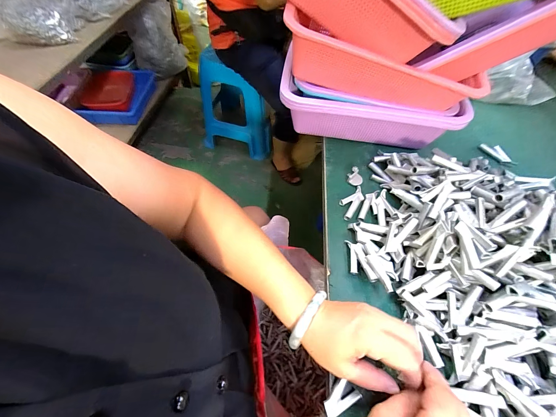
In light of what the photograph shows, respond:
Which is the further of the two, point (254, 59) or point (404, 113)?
point (254, 59)

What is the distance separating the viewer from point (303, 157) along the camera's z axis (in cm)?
130.1

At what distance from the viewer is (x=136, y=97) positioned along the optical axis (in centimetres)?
136.0

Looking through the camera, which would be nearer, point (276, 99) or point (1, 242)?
point (1, 242)

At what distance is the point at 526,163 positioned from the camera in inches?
18.07

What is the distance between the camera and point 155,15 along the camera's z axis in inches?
45.72

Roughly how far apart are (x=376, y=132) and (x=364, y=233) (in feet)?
0.616

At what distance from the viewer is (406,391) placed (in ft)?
0.729

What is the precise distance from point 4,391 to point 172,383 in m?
0.076

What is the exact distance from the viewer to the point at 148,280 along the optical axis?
0.529ft

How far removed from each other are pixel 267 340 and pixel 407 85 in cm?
67.8

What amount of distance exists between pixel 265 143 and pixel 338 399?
1.182 m

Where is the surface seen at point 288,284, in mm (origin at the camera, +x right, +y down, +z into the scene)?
(13, 85, 266)

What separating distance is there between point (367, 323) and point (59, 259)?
234 millimetres

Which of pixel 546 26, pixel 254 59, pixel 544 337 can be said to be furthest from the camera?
pixel 254 59

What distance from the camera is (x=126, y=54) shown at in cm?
127.9

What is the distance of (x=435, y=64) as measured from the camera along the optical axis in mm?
313

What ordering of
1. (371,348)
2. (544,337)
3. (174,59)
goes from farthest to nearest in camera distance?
(174,59) > (544,337) > (371,348)

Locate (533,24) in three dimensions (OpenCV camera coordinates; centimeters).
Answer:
(29.2, -21.0, 27.2)

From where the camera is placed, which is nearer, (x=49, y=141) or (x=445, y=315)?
(x=49, y=141)

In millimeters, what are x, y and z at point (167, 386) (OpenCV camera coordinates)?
(-67, 108, 145)

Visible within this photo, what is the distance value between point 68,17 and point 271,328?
3.963ft

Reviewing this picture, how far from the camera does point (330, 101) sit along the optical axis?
0.364 meters
